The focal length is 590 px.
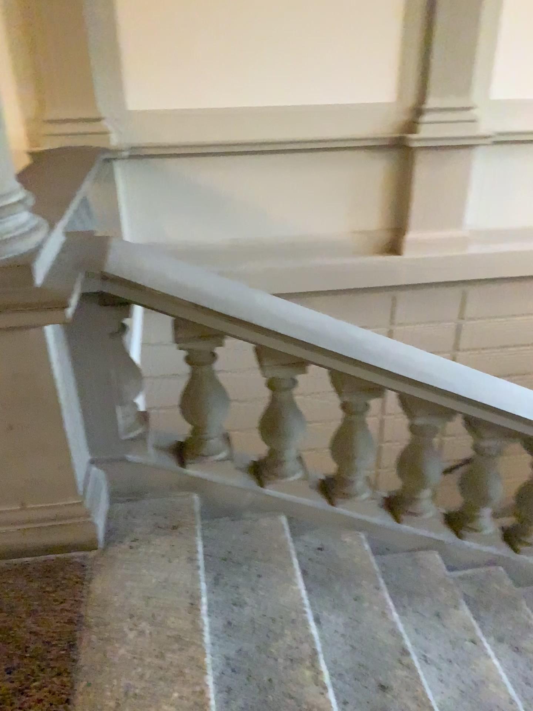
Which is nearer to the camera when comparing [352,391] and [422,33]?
[352,391]

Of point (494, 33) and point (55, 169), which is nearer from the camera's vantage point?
point (55, 169)

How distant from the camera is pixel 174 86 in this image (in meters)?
4.05

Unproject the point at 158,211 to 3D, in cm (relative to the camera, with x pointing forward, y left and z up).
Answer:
(439, 80, 102)

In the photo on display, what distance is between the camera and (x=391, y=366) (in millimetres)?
2086

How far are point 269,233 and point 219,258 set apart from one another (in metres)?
0.44

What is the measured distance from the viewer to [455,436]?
244 centimetres

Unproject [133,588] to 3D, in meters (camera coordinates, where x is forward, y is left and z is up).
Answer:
(1.79, 0.40, -0.73)

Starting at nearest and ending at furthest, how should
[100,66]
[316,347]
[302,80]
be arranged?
[316,347]
[100,66]
[302,80]

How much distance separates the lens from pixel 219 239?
4531mm

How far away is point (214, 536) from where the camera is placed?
220cm

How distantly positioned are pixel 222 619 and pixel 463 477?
1.22 m

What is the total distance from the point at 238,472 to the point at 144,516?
388mm

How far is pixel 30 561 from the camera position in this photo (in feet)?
6.19

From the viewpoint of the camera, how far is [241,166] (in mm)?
4363

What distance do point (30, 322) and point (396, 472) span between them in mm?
1762

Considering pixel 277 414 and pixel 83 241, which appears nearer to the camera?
pixel 83 241

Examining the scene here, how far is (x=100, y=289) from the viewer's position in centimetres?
180

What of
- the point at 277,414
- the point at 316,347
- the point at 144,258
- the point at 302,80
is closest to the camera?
the point at 144,258

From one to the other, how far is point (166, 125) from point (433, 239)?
223cm

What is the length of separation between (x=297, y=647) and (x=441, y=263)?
354 cm

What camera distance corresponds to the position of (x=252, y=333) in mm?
1924

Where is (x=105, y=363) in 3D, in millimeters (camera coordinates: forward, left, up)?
(1974, 537, -54)
